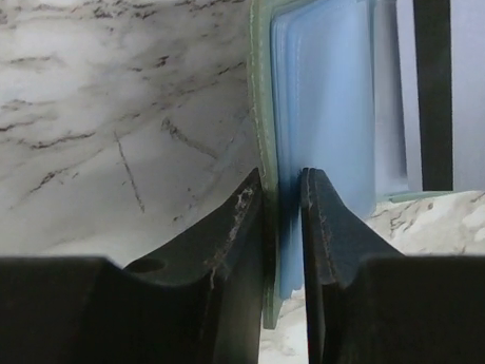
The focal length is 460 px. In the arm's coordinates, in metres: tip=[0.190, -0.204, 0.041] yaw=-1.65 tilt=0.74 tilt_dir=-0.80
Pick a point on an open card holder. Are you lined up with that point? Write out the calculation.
Open card holder: pixel (323, 94)
Where the gripper would land if it went straight down: (248, 146)
Offset right in the picture ≈ 0.014 m
Offset up in the picture ≈ 0.026 m
Picture right, in the arm's axes = (cos(yaw), sin(yaw)) = (cos(-1.65), sin(-1.65)) = (-0.079, -0.997)
Picture up, in the arm's axes = (-sin(yaw), cos(yaw)) = (0.997, -0.079)
Move = offset right × picture right + offset up × picture up = 0.014 × (-0.079, -0.997) + 0.026 × (0.997, -0.079) = (0.025, -0.016) m
Target = tip + move = (0.190, -0.204) + (0.025, -0.016) = (0.215, -0.220) m
Length of the move = √(0.025² + (-0.016)²) = 0.030 m
Lined up (within 0.02 m)? 0.030 ≥ 0.02, so no
